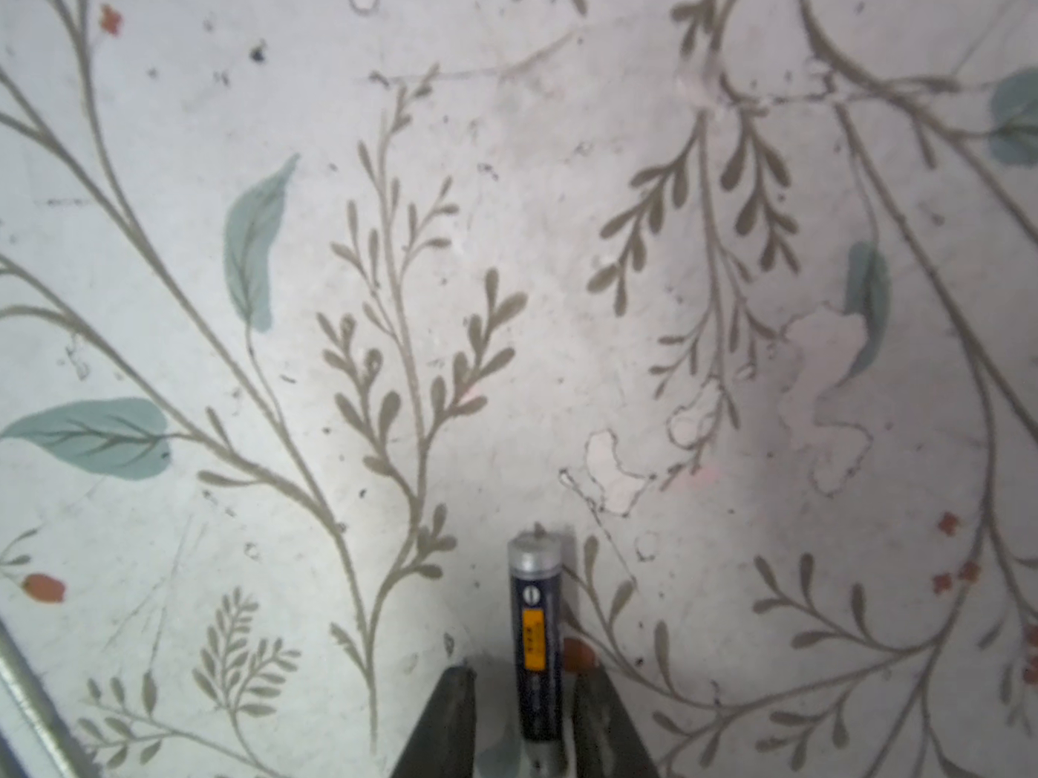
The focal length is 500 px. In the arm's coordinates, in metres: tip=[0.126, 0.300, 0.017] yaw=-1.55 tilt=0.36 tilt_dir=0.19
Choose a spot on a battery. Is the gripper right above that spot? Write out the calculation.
Battery: pixel (537, 550)
Spot straight below the gripper: (518, 698)
Error right in the picture ~ 0.003 m
Error up in the picture ~ 0.028 m
Picture right, in the arm's axes = (cos(yaw), sin(yaw)) = (cos(-1.55), sin(-1.55)) = (0.021, -1.000)
Picture up, in the arm's axes = (-sin(yaw), cos(yaw)) = (1.000, 0.021)
Move = error right * picture right + error up * picture up = 0.003 * (0.021, -1.000) + 0.028 * (1.000, 0.021) = (0.028, -0.002) m
Goal = tip + move = (0.126, 0.300) + (0.028, -0.002) = (0.154, 0.298) m
Distance to move = sqrt(0.028**2 + (-0.002)**2) = 0.028 m
Lined up (within 0.02 m)? 0.028 >= 0.02, so no
